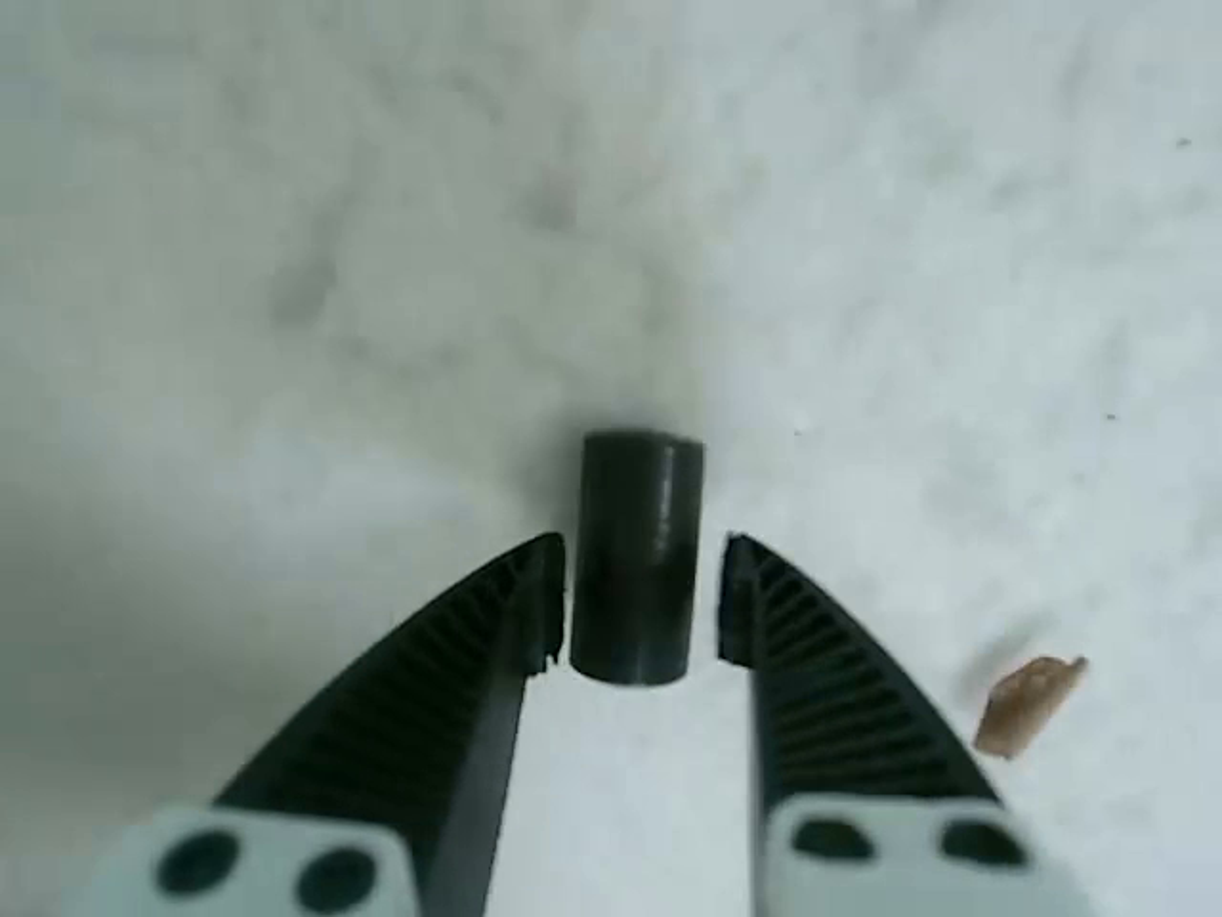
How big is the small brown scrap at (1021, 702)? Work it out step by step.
Real size ~ 2.1 cm
Opposite edges: (983, 751), (1056, 660)
Size in pixels = sqrt((1056 - 983)**2 + (751 - 660)**2) = 117 px
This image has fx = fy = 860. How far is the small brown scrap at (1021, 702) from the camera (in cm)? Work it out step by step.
Distance from the camera = focal length * real size / size in pixels = 860 * 2.1 / 117 = 15.4 cm
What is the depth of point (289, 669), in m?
0.151
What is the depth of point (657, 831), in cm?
16.7
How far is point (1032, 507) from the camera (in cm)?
14.9
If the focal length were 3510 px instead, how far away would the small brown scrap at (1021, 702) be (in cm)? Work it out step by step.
Distance from the camera = focal length * real size / size in pixels = 3510 * 2.1 / 117 = 63.0 cm
